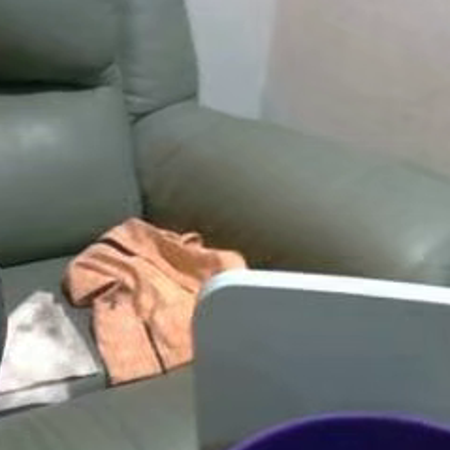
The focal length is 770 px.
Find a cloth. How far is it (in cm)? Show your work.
Location: (142, 273)
Edge pixels: (94, 325), (234, 250)
Size in the image = √((234 - 94)² + (325 - 250)²) = 159 px
Real size ≈ 19.4 cm
Depth = focal length × real size / size in the image = 770 × 19.4 / 159 = 93.9 cm
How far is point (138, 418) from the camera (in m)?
0.741
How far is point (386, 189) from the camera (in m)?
0.939
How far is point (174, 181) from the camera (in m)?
1.097
